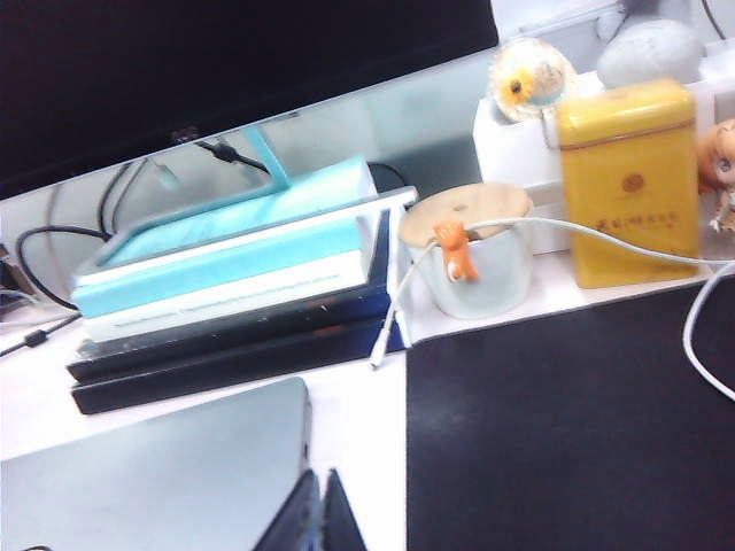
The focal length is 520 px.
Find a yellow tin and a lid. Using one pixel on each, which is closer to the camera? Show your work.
Yellow tin: at (626, 138), depth ≈ 34.7 cm
Lid: at (471, 203), depth ≈ 41.3 cm
Comparison: 34.7 < 41.3
Closer to the camera: yellow tin
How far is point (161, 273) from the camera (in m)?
0.437
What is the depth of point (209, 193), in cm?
61.4
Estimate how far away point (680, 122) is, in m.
0.336
